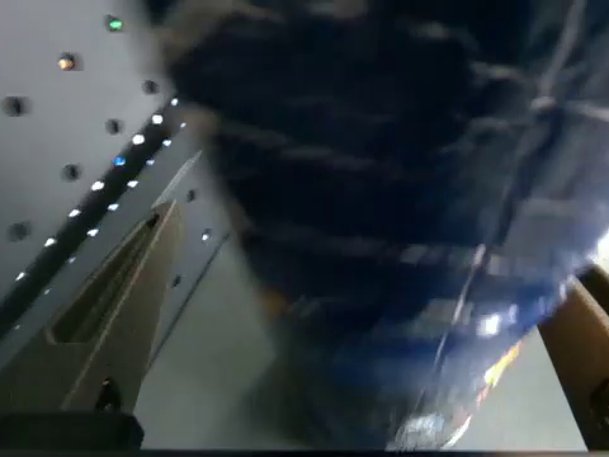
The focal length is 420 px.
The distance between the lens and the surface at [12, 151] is 10.7 cm.
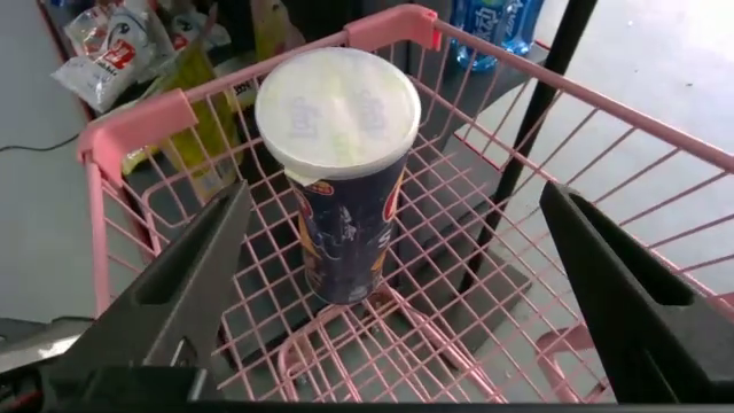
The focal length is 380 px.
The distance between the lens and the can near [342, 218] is 18.7 cm.
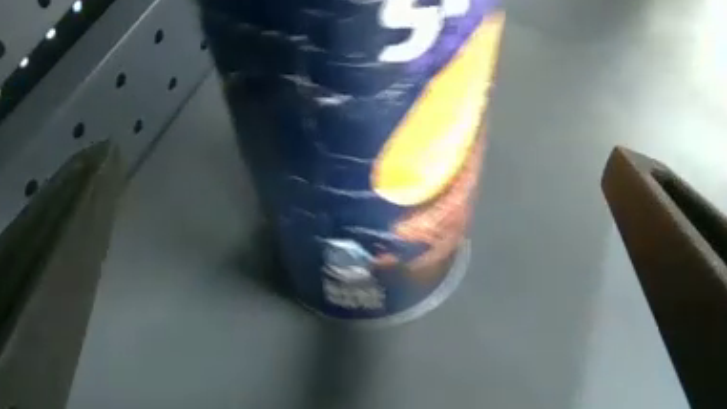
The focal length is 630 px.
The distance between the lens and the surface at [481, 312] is 20.9 cm.
